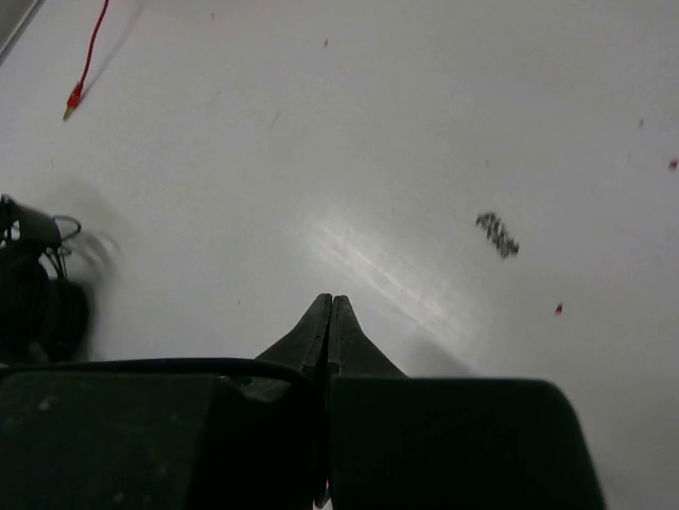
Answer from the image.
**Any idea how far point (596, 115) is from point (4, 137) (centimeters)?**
roughly 52.1cm

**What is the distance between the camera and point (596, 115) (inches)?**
I'd say 8.7in.

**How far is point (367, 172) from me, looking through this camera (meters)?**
I'd estimate 0.262m.

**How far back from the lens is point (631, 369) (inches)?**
That's 7.4in.

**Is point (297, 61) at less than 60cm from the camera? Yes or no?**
Yes

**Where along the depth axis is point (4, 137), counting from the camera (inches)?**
Approximately 16.4in.

